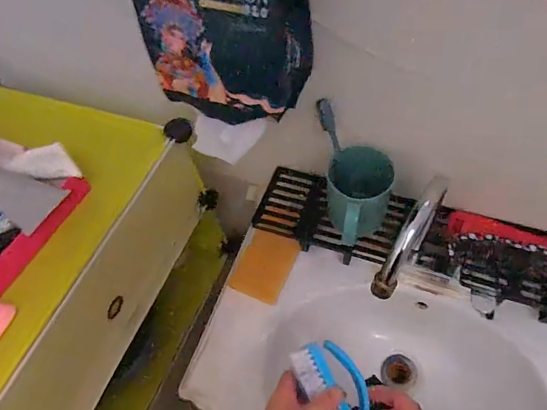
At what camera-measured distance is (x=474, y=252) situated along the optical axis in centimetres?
53.1

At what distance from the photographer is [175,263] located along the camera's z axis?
63.3cm

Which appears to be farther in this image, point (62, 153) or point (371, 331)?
point (371, 331)

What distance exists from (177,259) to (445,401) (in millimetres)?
458

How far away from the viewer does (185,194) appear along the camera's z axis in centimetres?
64.2

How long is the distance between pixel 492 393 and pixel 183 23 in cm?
61.3

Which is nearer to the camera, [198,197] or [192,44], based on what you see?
[192,44]

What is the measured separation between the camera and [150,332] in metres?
0.601

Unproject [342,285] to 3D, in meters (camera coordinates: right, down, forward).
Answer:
(0.112, 0.131, 0.661)

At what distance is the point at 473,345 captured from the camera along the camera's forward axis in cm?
59.9

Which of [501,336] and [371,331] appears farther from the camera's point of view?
[371,331]

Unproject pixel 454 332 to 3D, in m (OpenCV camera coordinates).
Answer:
(0.279, 0.196, 0.618)

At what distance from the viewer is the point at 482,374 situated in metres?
0.582

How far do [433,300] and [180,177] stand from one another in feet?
1.450

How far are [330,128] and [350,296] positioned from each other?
0.963ft

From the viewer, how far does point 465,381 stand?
0.595 meters

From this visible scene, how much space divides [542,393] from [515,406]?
43mm

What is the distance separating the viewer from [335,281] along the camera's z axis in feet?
2.160

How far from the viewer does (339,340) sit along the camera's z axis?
0.662 m

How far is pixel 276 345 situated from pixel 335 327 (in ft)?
0.339

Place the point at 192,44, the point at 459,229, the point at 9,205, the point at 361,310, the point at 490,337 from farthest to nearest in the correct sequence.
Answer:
the point at 361,310
the point at 490,337
the point at 459,229
the point at 9,205
the point at 192,44

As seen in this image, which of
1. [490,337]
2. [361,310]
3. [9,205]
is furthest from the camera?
[361,310]

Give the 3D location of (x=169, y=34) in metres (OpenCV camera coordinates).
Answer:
(-0.093, -0.152, 0.369)
